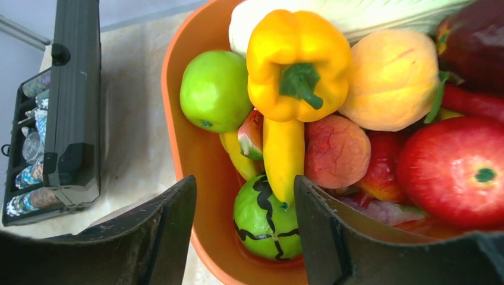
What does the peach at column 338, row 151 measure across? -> 5.3 centimetres
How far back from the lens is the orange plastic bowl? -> 26.0 centimetres
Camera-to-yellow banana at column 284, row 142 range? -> 20.0 centimetres
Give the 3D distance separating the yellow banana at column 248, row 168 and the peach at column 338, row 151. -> 10.1 centimetres
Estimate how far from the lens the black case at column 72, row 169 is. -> 29.1 centimetres
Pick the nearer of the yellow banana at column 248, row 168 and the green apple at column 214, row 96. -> the green apple
